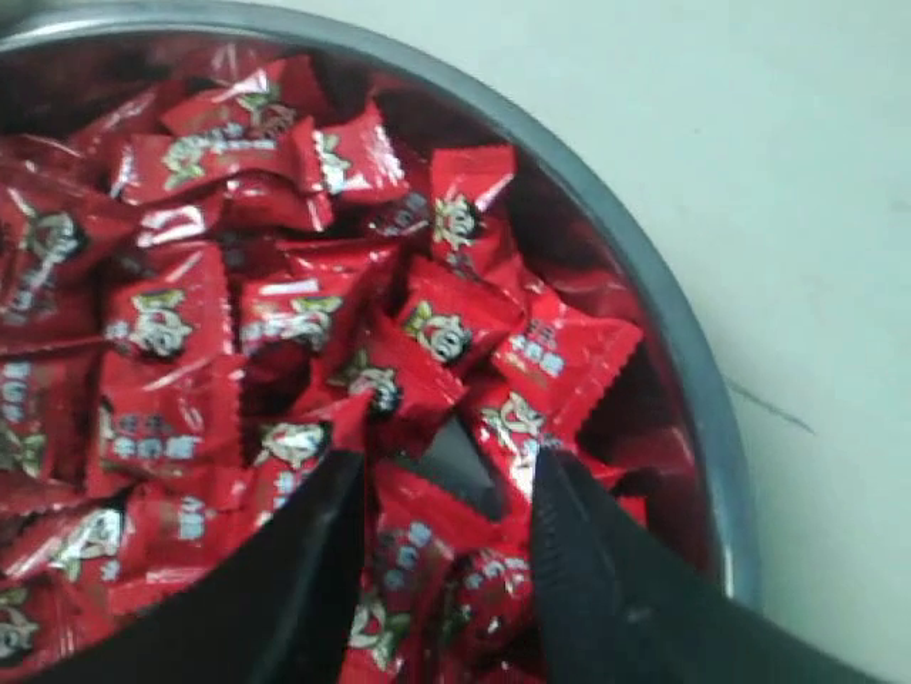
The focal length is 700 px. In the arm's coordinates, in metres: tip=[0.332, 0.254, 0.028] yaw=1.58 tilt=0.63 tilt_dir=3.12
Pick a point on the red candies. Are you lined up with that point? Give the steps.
Red candies: at (170, 321)
Where the gripper would land, going straight down: (444, 499)
Gap right in the image ≈ -0.058 m
Gap up in the image ≈ 0.035 m
Image right, in the arm's axes = (cos(yaw), sin(yaw)) = (cos(1.58), sin(1.58)) = (-0.009, 1.000)
Image up, in the arm's axes = (-sin(yaw), cos(yaw)) = (-1.000, -0.009)
Move = gap right × image right + gap up × image up = -0.058 × (-0.009, 1.000) + 0.035 × (-1.000, -0.009) = (-0.034, -0.058) m
Goal = tip + move = (0.332, 0.254) + (-0.034, -0.058) = (0.298, 0.196) m
Distance to move = √((-0.034)² + (-0.058)²) = 0.067 m
Lined up (within 0.02 m)? 0.067 ≥ 0.02, so no
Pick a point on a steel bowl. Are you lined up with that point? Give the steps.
Steel bowl: at (642, 264)
Where the gripper would land, going straight down: (444, 499)
Gap right in the image ≈ 0.040 m
Gap up in the image ≈ 0.049 m
Image right, in the arm's axes = (cos(yaw), sin(yaw)) = (cos(1.58), sin(1.58)) = (-0.009, 1.000)
Image up, in the arm's axes = (-sin(yaw), cos(yaw)) = (-1.000, -0.009)
Move = gap right × image right + gap up × image up = 0.040 × (-0.009, 1.000) + 0.049 × (-1.000, -0.009) = (-0.049, 0.040) m
Goal = tip + move = (0.332, 0.254) + (-0.049, 0.040) = (0.283, 0.294) m
Distance to move = √((-0.049)² + 0.040²) = 0.063 m
Lined up (within 0.02 m)? 0.063 ≥ 0.02, so no
